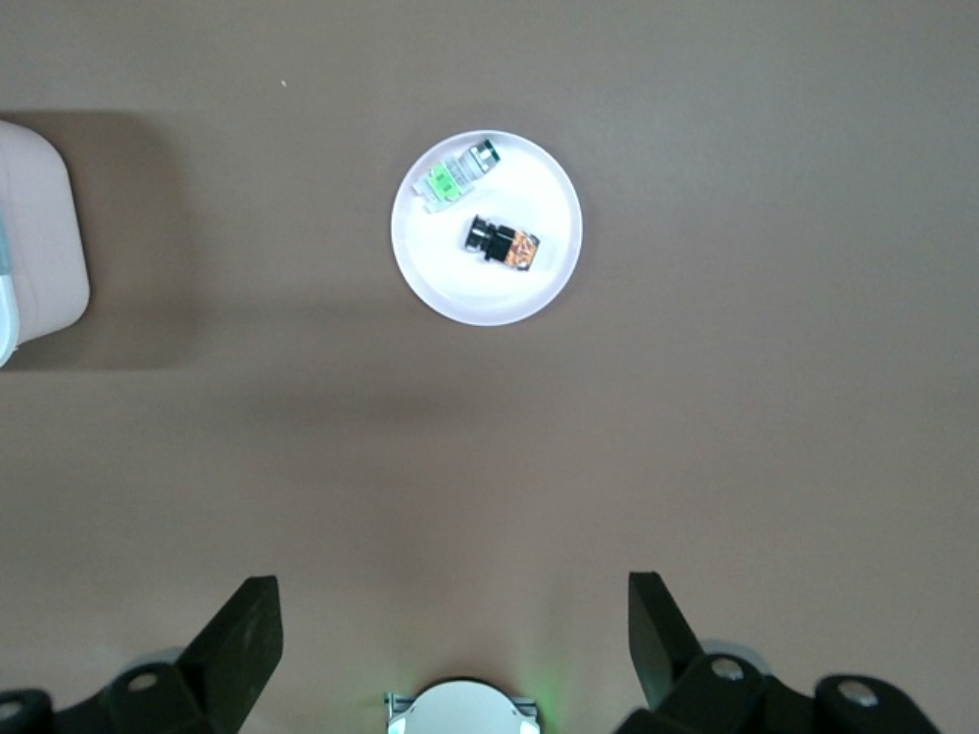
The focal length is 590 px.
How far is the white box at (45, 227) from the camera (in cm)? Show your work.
Physical size: about 18.2 cm
Edges: (45, 139), (45, 334)
Size in the image = 334 - 139 = 195 px
Distance = focal length * physical size / size in the image = 590 * 18.2 / 195 = 55.1 cm
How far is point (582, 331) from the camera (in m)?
0.610
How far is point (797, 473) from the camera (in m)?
0.643
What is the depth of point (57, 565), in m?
0.694
